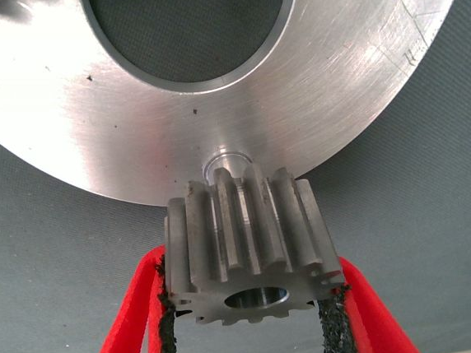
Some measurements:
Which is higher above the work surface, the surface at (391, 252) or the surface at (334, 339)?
It's the surface at (334, 339).
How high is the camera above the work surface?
It's 0.092 meters up.
